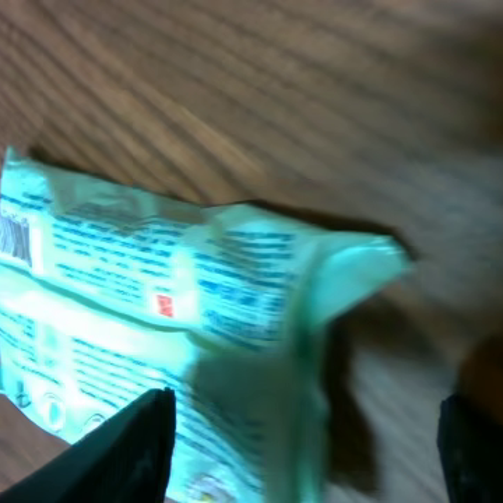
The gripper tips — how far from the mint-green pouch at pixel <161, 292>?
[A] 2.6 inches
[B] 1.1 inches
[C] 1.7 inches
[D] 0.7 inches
C
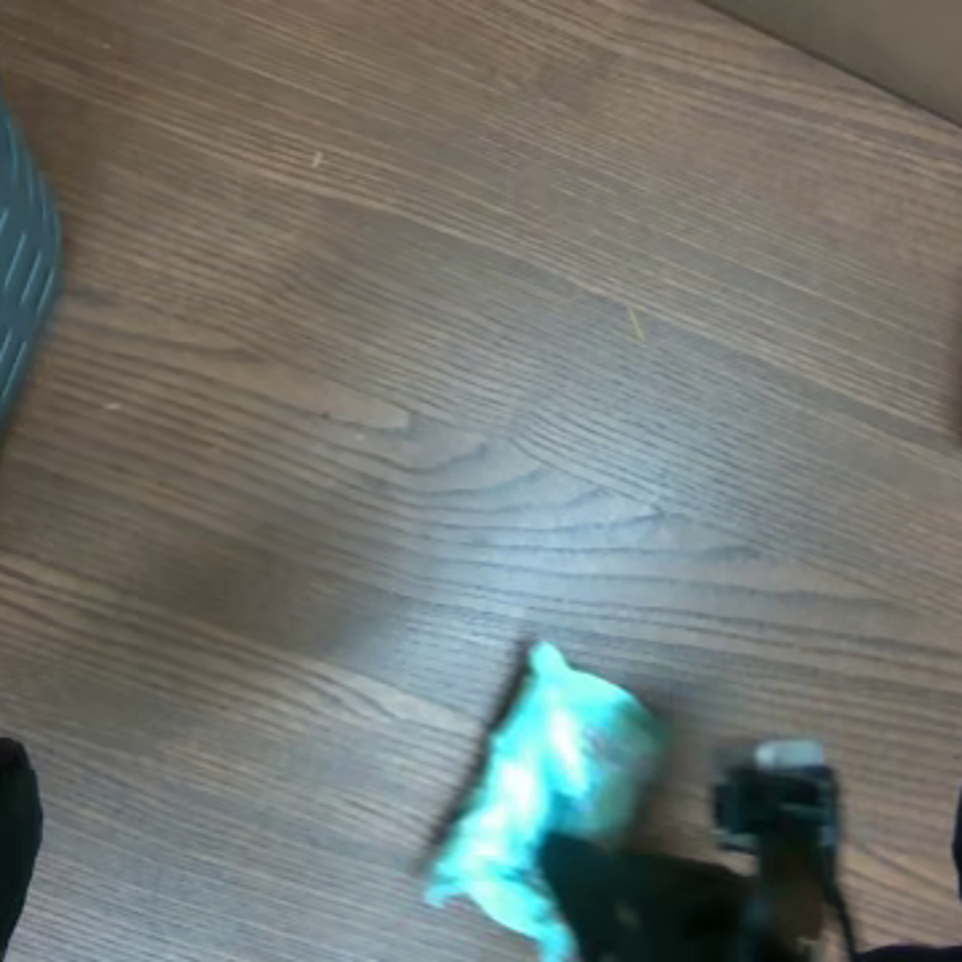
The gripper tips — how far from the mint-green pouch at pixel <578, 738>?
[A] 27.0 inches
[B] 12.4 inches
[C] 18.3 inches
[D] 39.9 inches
B
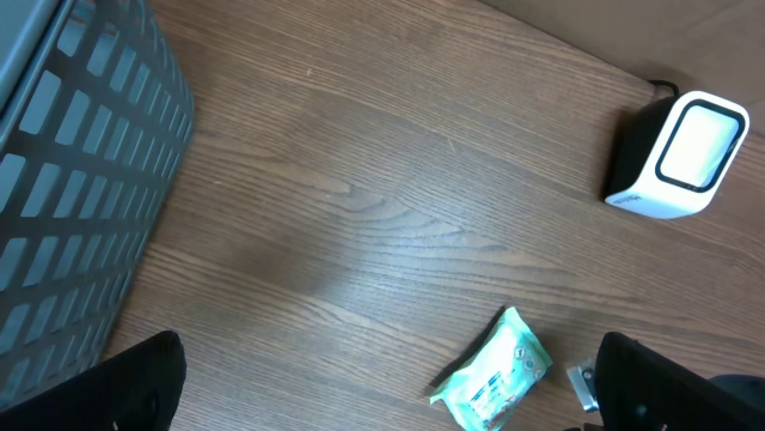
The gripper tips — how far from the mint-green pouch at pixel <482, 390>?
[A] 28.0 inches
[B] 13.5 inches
B
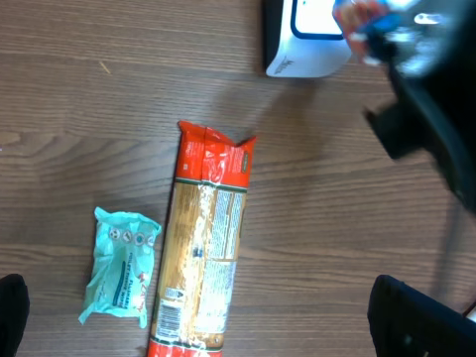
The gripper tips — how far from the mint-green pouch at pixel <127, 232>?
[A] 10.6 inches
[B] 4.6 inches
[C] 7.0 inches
A
